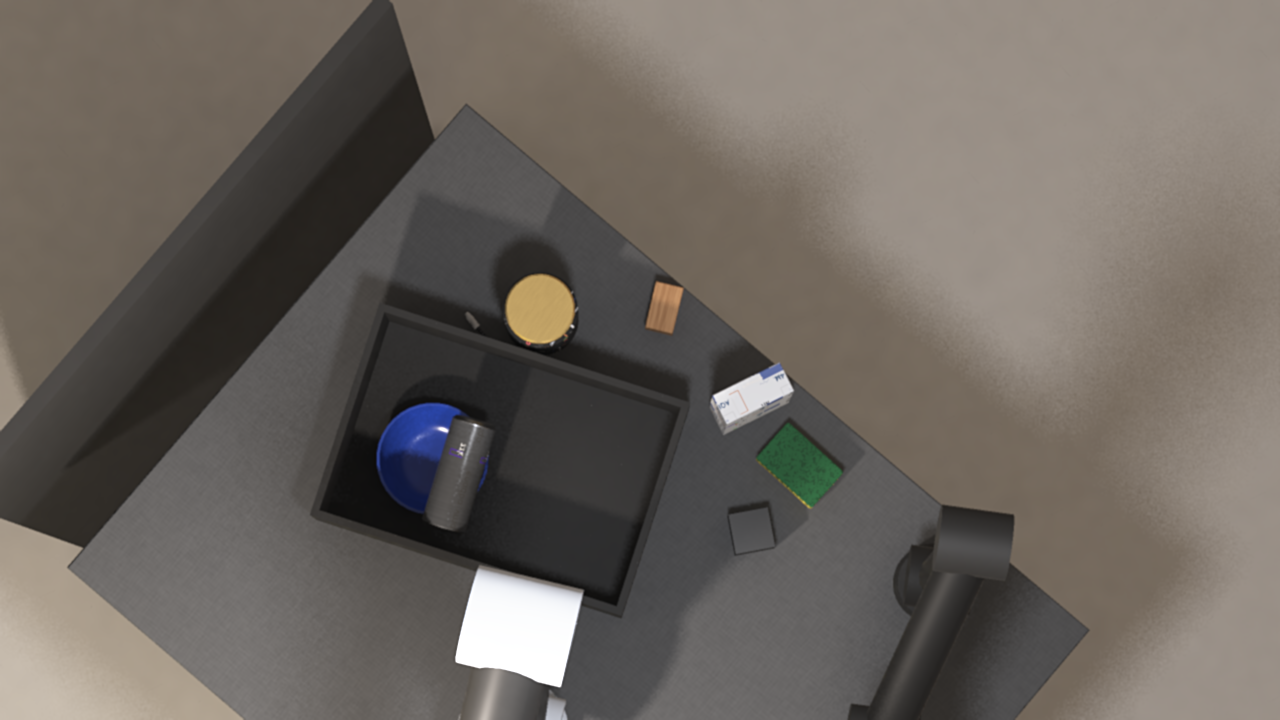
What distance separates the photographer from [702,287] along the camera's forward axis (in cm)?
620.8

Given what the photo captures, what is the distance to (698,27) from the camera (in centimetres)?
623.9

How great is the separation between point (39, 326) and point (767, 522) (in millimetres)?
1403

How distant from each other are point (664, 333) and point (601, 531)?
247 millimetres

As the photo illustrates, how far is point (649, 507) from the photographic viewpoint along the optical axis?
5.159m

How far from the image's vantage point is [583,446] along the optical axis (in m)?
5.282

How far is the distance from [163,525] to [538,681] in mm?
923

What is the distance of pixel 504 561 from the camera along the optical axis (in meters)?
5.270

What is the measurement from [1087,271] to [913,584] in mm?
1215

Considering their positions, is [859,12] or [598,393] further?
[859,12]

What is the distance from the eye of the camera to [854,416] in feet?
20.319

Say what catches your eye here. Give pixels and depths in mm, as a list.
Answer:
- sponge (799, 465): 5254 mm
- cube (751, 531): 5229 mm

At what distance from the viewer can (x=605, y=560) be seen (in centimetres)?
527.0

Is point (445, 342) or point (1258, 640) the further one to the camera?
point (1258, 640)

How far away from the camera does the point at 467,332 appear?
5.175 meters

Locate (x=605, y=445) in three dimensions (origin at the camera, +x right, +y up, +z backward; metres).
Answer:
(-0.041, -0.102, -5.282)

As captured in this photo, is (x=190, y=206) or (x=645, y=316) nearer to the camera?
(x=645, y=316)

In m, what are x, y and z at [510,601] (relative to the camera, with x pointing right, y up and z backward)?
(-0.129, -0.241, -4.446)
